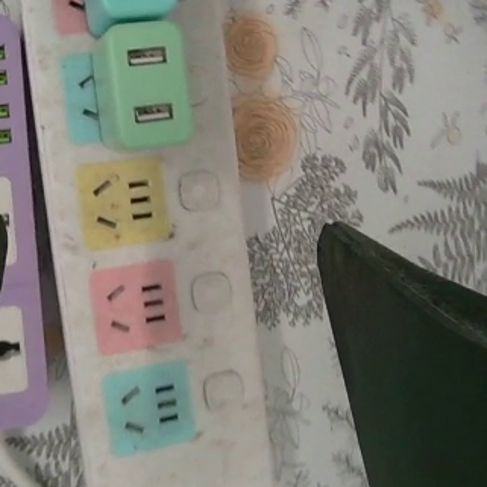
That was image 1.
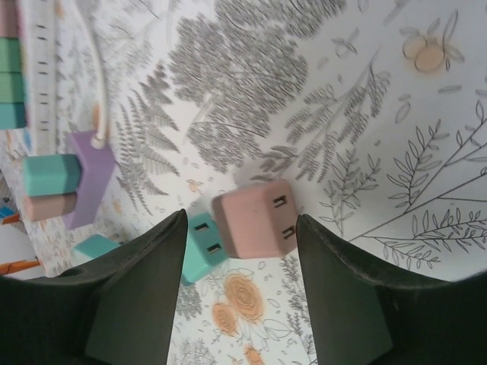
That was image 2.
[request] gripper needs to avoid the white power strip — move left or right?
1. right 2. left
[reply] 1.
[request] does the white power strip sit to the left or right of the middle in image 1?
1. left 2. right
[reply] 1.
